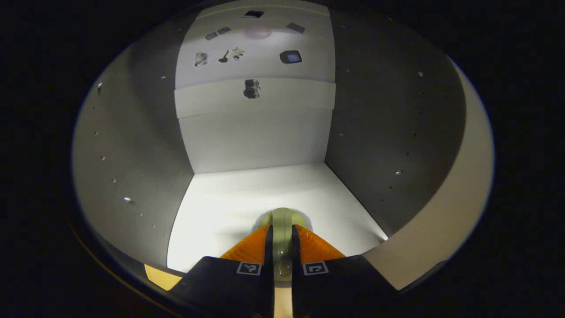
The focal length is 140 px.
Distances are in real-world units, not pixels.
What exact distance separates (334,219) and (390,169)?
13.2cm

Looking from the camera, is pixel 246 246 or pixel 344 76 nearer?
pixel 246 246

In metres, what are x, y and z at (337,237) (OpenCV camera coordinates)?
(0.087, 0.137, 0.179)

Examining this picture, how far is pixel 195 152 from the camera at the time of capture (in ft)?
0.966

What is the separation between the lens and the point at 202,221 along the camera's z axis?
19.7 cm

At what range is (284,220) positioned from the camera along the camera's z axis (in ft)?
0.471

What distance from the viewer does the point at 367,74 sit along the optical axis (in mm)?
167

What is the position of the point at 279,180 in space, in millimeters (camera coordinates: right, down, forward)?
(-6, 50, 315)

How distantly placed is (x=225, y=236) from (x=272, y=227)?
0.105 m

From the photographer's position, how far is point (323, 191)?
0.919 feet

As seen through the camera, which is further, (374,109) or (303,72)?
(303,72)

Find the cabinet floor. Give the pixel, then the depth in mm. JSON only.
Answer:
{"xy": [220, 212], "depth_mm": 223}

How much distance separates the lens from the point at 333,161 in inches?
13.12

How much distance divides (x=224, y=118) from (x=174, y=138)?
122 millimetres

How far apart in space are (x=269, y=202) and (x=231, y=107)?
23.0 cm

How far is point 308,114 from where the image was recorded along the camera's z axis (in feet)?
0.999

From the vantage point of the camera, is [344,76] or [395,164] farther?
[344,76]

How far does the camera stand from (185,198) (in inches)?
9.50
